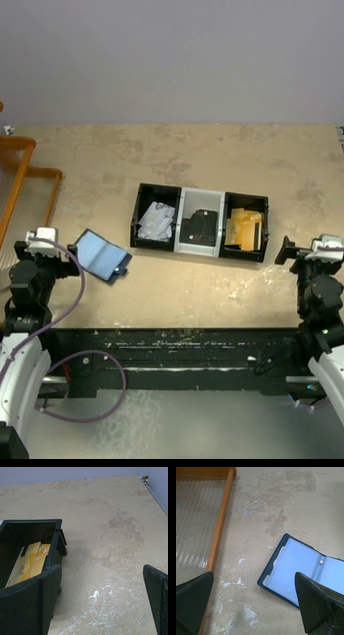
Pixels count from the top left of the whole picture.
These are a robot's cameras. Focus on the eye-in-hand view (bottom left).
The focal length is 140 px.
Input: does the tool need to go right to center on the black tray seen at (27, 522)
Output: No.
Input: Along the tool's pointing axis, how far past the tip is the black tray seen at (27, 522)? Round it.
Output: 0.14m.
